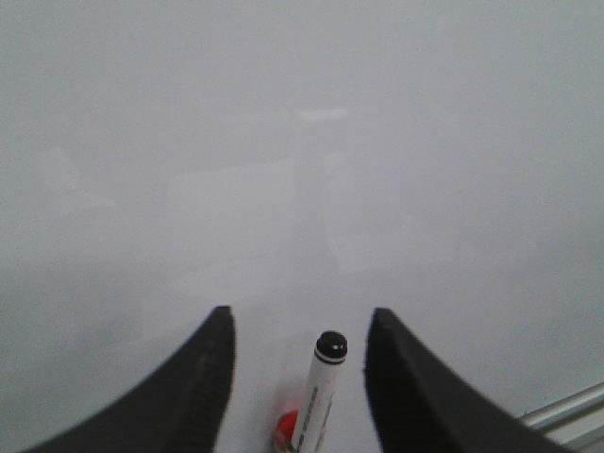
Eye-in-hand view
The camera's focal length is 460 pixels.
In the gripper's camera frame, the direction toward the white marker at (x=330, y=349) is down.
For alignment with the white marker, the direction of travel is right.
